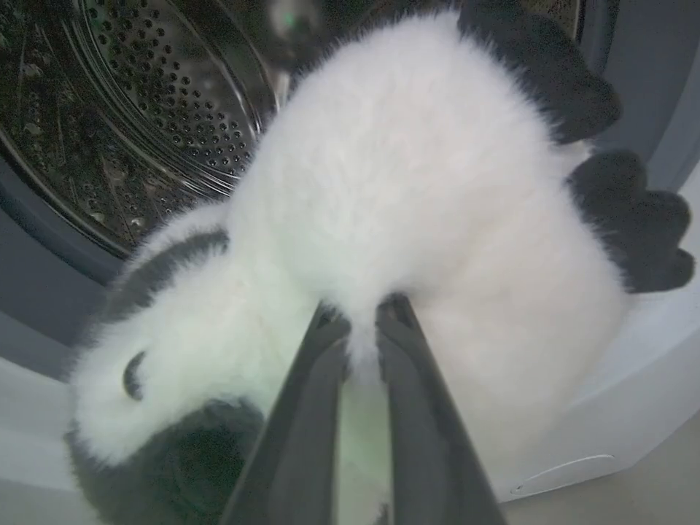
1. Which one is deeper in the image, the surface at column 5, row 240 or the surface at column 46, row 372?
the surface at column 46, row 372
2. Pick the nearer of the surface at column 61, row 499 and the surface at column 612, row 68.
the surface at column 612, row 68
3. Checking: how far is the surface at column 609, row 496 from my camera right now, in metres?
0.412 metres
4. Which one is more in the foreground, the surface at column 647, row 126 or the surface at column 529, row 481?
the surface at column 647, row 126
